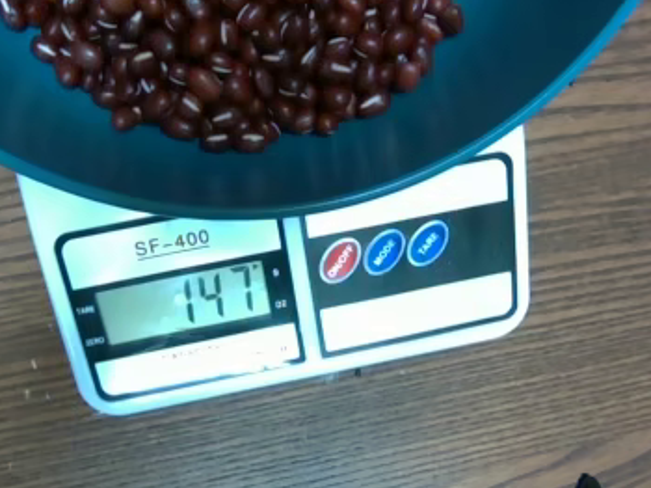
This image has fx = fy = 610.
Input: How far does the camera sit from the display near (214, 297)?
Output: Somewhere near 19.0 centimetres.
Input: Let's figure out how wide the display near (214, 297) is.
Output: I'd put it at 1.7 centimetres.
Input: How long is the display near (214, 297), as best you can tell?
Output: 5.2 centimetres.
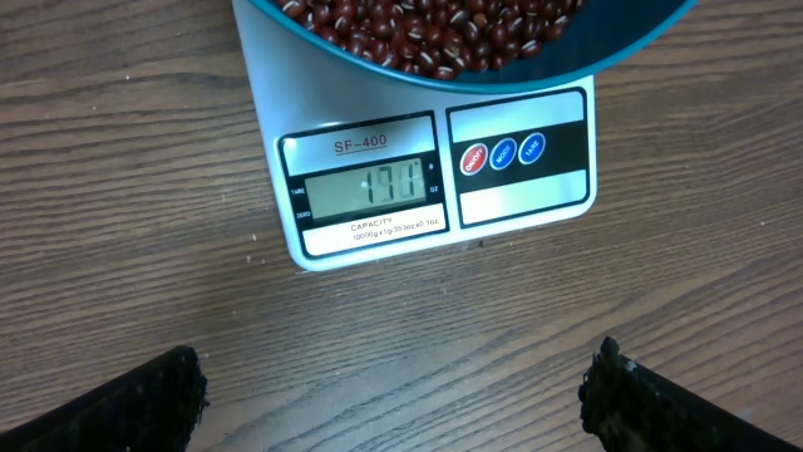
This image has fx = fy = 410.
Input: How far does the camera sit from the blue bowl near (617, 25)?
Output: Somewhere near 11.9 centimetres.
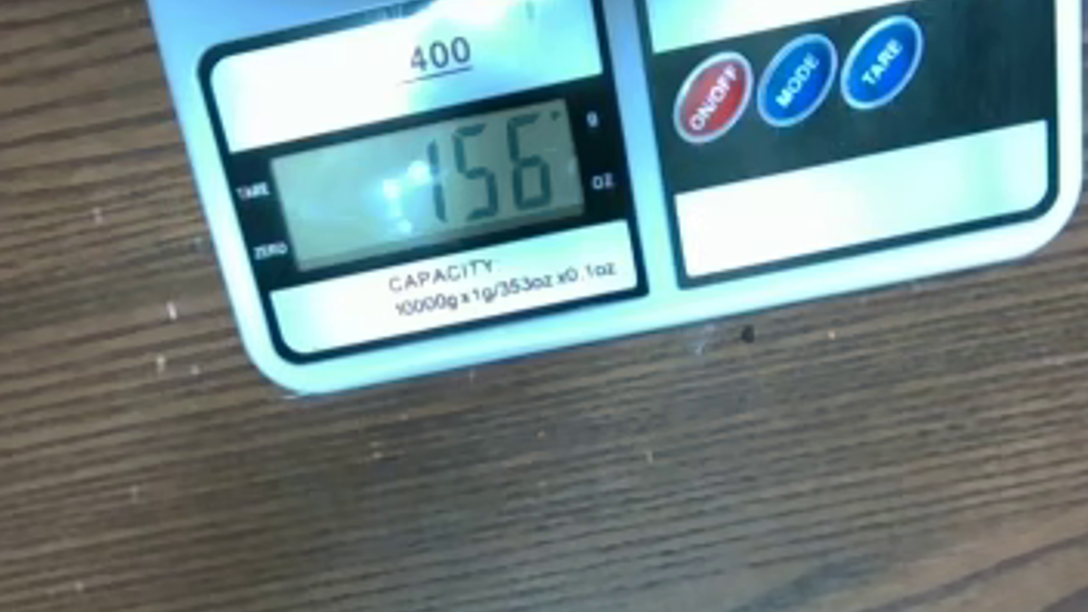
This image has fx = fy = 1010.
Input: How far does the camera sit from the scale near (601, 103)?
Output: Somewhere near 17.0 centimetres.
